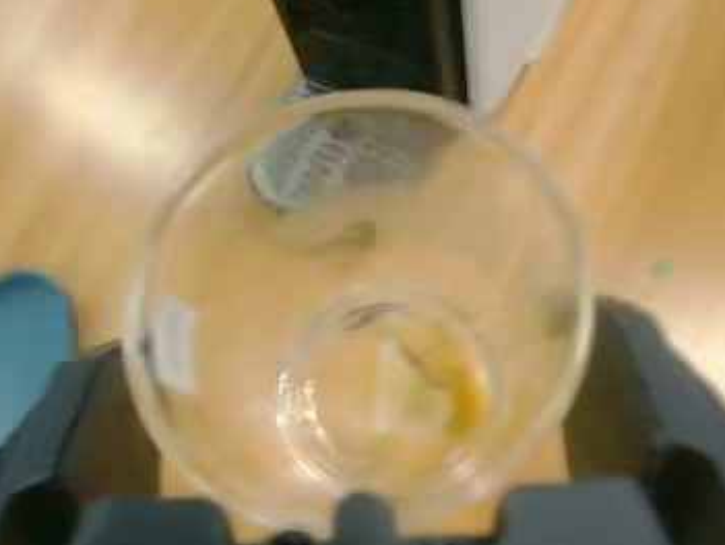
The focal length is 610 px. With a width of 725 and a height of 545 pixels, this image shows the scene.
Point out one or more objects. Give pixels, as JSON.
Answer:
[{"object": "thin coffee", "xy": [436, 382]}]

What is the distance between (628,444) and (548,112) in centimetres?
27.4

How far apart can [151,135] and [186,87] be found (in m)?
0.036

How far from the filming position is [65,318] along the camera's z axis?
33.7 cm

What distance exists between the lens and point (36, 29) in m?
0.438

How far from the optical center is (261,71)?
15.04 inches

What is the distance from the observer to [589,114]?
325 millimetres

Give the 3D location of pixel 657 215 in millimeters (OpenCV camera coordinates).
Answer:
(138, -26, 295)

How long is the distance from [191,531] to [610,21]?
0.360 m

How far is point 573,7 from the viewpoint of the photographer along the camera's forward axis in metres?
0.354

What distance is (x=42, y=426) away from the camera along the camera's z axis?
8.6 centimetres

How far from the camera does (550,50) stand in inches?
13.60

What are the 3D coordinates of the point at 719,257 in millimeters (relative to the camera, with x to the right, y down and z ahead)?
(160, -6, 280)

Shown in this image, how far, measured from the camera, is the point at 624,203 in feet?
0.988

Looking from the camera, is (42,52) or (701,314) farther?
(42,52)

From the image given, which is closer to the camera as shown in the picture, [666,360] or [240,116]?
[666,360]

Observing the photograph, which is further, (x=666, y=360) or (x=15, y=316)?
(x=15, y=316)

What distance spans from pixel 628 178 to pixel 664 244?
0.038 m
